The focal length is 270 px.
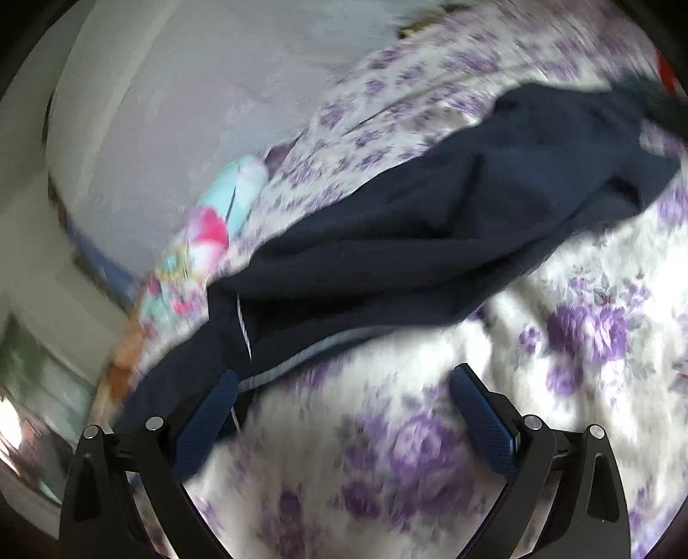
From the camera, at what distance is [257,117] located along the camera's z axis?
1.740 ft

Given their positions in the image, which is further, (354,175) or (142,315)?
(142,315)

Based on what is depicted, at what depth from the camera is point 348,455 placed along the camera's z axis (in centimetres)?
10.6

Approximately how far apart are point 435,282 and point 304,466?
11.2 centimetres

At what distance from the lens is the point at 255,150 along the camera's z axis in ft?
1.989

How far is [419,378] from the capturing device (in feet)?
0.362

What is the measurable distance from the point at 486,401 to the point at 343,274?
8.1 cm

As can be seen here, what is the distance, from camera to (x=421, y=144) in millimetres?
262

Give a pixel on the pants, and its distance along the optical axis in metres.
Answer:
[430,232], 0.129 metres

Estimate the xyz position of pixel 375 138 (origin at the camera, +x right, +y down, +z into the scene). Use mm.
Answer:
(45, -238, 354)

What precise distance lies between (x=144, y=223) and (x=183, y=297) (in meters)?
0.644

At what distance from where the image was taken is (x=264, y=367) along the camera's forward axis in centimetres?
14.2

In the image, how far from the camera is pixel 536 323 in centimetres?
8.9

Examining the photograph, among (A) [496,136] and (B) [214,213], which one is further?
(B) [214,213]

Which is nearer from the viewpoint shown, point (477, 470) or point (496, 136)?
point (477, 470)

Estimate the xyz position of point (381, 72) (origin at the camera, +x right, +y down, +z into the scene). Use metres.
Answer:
(0.062, -0.386, 0.340)

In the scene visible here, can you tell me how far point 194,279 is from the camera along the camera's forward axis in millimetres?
407

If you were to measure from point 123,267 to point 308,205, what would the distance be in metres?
1.121
